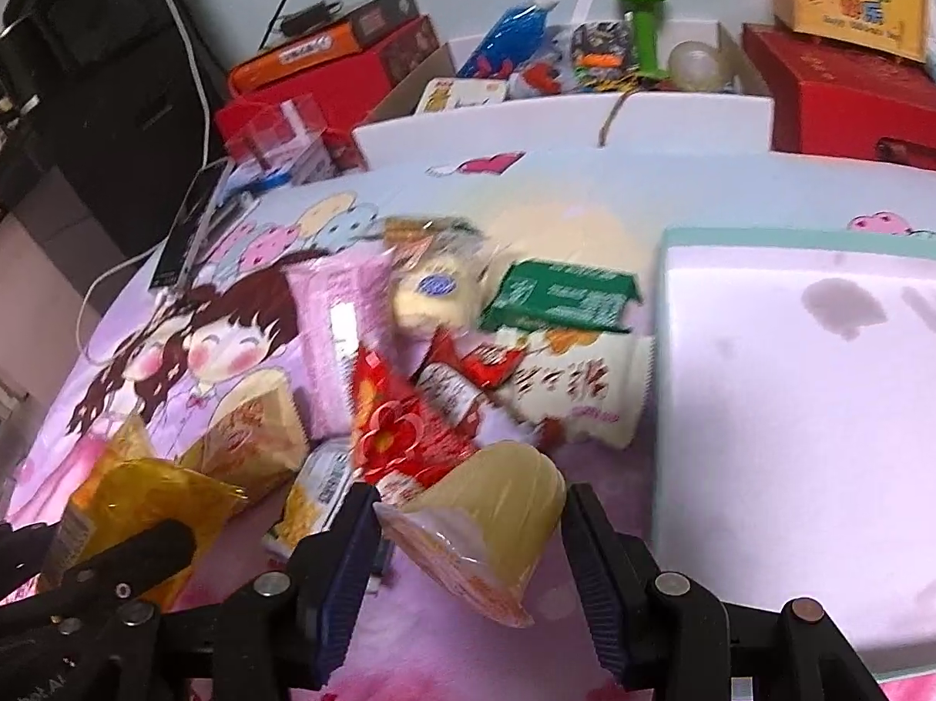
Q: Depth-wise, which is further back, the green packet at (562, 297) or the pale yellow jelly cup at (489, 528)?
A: the green packet
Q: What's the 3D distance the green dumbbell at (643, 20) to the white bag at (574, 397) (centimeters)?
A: 55.6cm
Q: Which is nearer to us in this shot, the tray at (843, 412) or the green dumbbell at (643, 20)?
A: the tray
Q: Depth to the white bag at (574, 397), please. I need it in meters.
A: 0.209m
